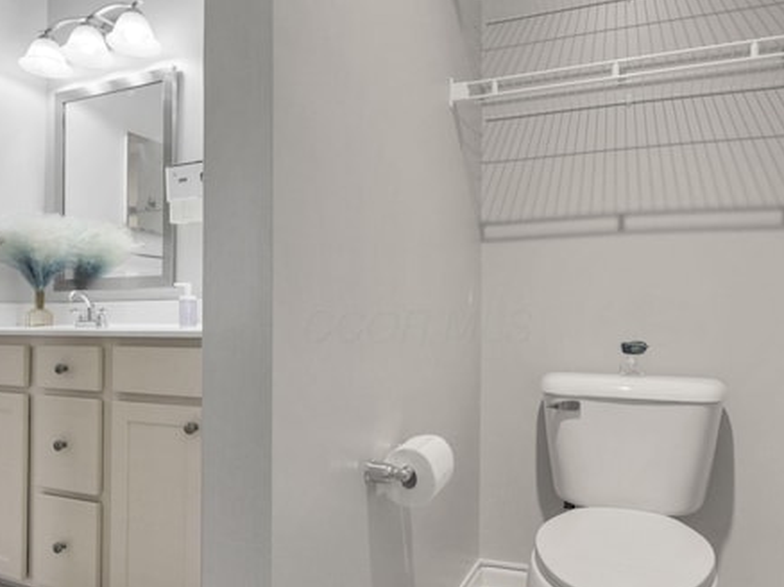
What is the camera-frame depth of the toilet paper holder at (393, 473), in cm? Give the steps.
Edges: (363, 471), (417, 478)
True span across the view ~ 10.5 cm
Span in the image = sqrt((417 - 363)**2 + (478 - 471)**2) = 54 px
Focal length ~ 580 px
Depth = focal length * true span / span in the image = 580 * 10.5 / 54 = 112.8 cm
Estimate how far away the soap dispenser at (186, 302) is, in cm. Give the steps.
Edges: (185, 282), (190, 327)
True span across the view ~ 15.1 cm
Span in the image = sqrt((190 - 185)**2 + (327 - 282)**2) = 45 px
Depth = focal length * true span / span in the image = 580 * 15.1 / 45 = 194.6 cm
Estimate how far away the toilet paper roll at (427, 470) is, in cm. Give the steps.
Edges: (419, 434), (419, 506)
True span across the view ~ 14.1 cm
Span in the image = 506 - 434 = 72 px
Depth = focal length * true span / span in the image = 580 * 14.1 / 72 = 113.6 cm
